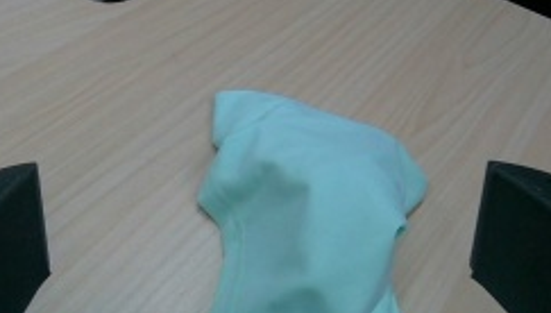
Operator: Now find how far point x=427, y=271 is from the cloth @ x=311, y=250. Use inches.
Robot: 4.0 in
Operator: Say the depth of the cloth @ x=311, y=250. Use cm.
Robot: 19.6 cm
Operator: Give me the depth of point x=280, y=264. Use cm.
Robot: 20.5 cm
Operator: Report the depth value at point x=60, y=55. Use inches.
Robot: 12.8 in
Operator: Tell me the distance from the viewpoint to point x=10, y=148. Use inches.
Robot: 10.6 in
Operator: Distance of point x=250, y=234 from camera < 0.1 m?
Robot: no
